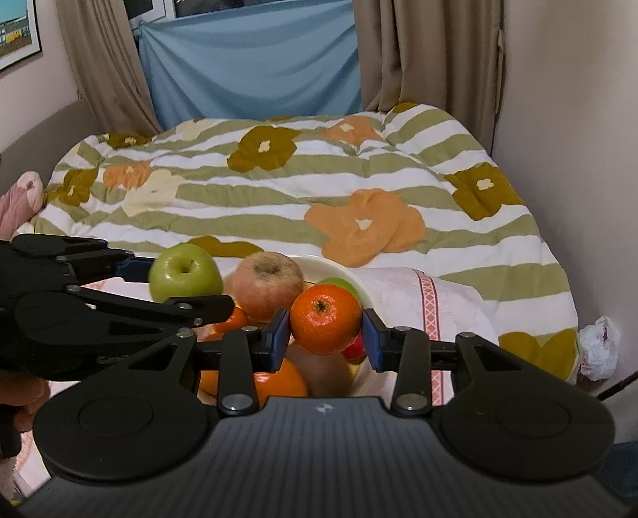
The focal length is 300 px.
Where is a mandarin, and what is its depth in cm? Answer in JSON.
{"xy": [326, 319], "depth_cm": 12.9}
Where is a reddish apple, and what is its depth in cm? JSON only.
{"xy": [267, 285], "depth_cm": 26.3}
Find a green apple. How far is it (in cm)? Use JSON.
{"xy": [184, 277], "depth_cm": 17.0}
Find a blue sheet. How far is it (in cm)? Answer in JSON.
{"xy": [255, 64], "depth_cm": 122.9}
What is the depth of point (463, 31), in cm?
86.5
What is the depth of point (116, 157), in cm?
104.5
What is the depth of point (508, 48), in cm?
82.5
